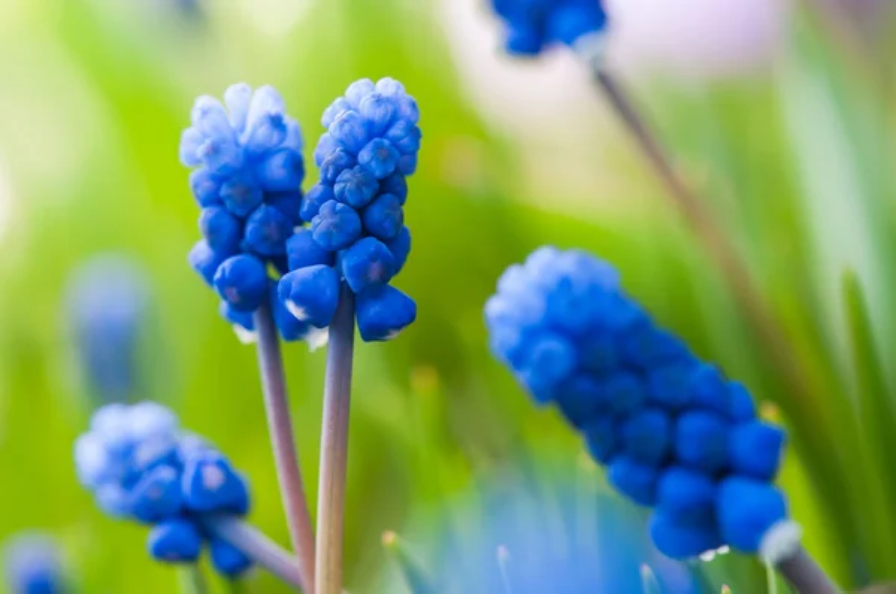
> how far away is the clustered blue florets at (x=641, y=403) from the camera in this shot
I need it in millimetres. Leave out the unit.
134
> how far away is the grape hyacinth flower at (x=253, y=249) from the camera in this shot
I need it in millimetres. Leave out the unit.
140
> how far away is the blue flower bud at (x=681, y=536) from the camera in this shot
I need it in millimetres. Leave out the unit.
137
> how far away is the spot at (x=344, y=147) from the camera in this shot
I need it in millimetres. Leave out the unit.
132
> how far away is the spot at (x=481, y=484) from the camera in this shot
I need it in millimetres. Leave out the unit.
196
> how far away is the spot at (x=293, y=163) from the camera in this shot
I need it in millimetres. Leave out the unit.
139
